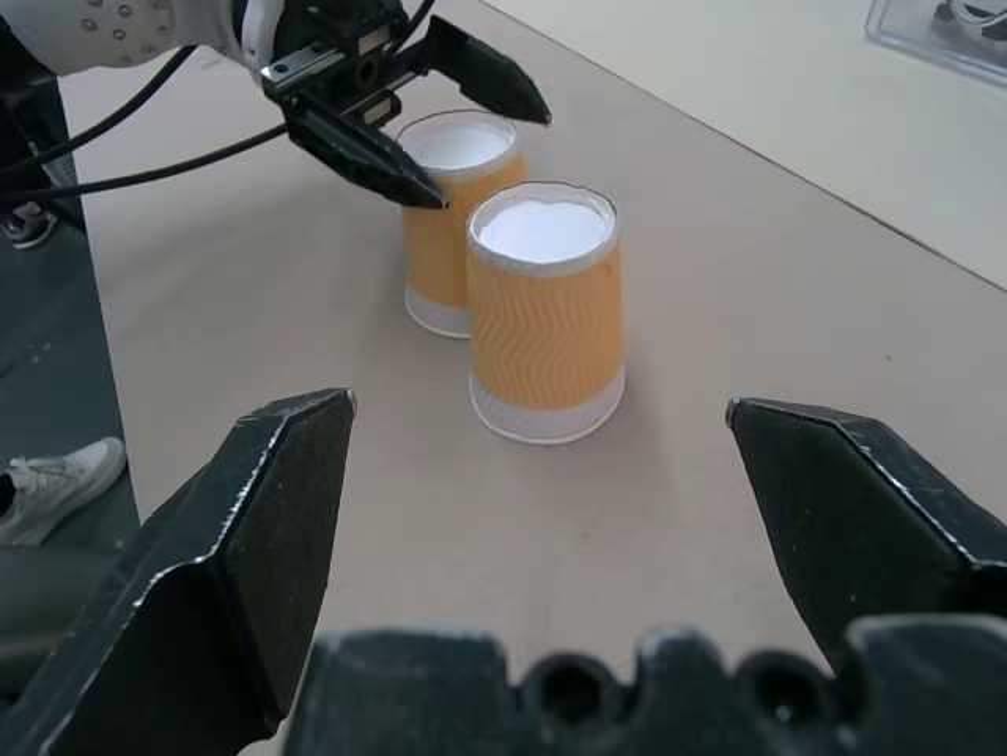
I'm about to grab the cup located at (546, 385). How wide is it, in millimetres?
59 millimetres

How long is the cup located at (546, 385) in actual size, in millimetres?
109 millimetres

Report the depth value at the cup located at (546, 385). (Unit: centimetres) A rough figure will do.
25 centimetres

